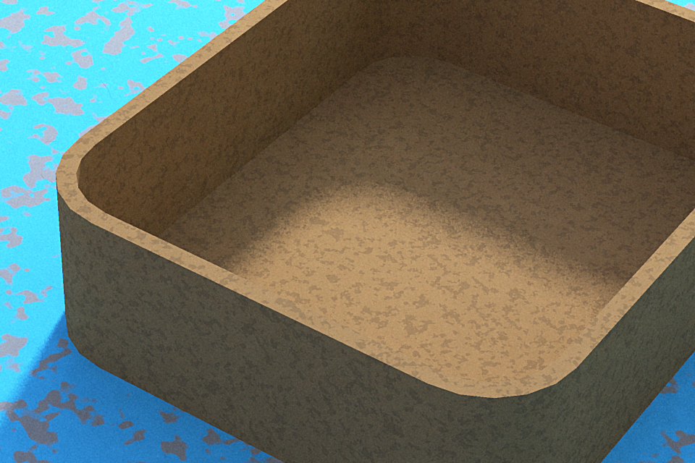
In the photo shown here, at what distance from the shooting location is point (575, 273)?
2.760ft

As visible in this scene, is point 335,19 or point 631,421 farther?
point 335,19

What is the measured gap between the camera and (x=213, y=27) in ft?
3.192

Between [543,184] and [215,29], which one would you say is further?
[215,29]

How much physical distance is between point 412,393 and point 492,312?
128 mm

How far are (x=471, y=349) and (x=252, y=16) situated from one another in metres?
0.163

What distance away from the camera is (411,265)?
842 millimetres

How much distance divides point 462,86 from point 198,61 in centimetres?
15.2

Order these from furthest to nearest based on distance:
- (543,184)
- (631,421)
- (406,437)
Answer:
(543,184)
(631,421)
(406,437)

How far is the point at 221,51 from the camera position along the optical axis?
0.838 m

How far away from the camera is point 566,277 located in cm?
83.9

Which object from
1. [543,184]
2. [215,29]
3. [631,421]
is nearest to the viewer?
[631,421]

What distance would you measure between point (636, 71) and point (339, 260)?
0.505 ft

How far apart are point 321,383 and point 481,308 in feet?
0.385

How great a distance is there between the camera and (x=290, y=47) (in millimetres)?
884

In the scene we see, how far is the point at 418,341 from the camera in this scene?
2.649ft

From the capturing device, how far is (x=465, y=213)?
868 millimetres

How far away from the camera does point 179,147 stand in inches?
33.03

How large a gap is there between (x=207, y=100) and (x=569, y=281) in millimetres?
158

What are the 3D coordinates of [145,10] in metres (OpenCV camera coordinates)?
(-0.092, -0.101, 0.982)

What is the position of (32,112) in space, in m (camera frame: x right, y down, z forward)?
(-0.134, -0.051, 0.918)

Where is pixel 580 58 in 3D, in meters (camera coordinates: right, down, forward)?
(0.098, -0.073, 0.907)

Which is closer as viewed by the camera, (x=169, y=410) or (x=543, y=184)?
(x=169, y=410)
